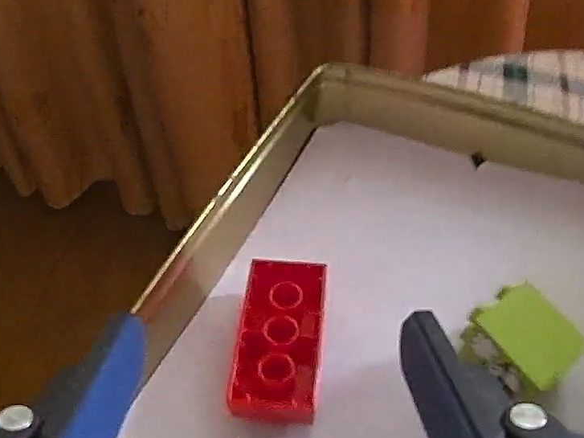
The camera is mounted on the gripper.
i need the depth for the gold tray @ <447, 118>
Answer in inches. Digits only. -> 10.2
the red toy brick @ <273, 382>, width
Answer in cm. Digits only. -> 3.1
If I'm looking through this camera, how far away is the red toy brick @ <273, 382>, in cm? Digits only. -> 15.9
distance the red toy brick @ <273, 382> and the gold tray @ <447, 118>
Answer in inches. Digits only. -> 6.9
